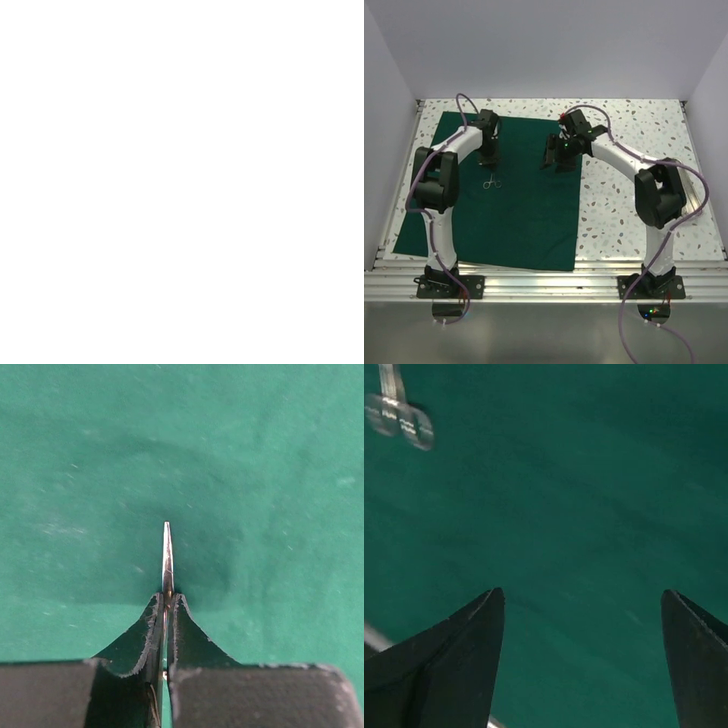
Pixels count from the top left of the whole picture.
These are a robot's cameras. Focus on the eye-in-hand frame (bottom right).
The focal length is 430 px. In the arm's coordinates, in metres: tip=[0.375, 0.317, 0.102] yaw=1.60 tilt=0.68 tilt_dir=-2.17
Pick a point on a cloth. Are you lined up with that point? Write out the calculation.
Cloth: pixel (663, 445)
Where the gripper would land if lowered vertically: (677, 516)
Error right in the picture ≈ -0.010 m
Error up in the picture ≈ 0.035 m
Picture right, in the arm's axes = (cos(yaw), sin(yaw)) = (cos(1.60), sin(1.60)) = (-0.029, 1.000)
Picture up, in the arm's axes = (-sin(yaw), cos(yaw)) = (-1.000, -0.029)
Move = error right × picture right + error up × picture up = -0.010 × (-0.029, 1.000) + 0.035 × (-1.000, -0.029) = (-0.035, -0.011) m
New position = tip + move = (0.375, 0.317) + (-0.035, -0.011) = (0.340, 0.306) m
Length of the move = √((-0.035)² + (-0.011)²) = 0.037 m
Lined up (within 0.02 m)? 0.037 ≥ 0.02, so no
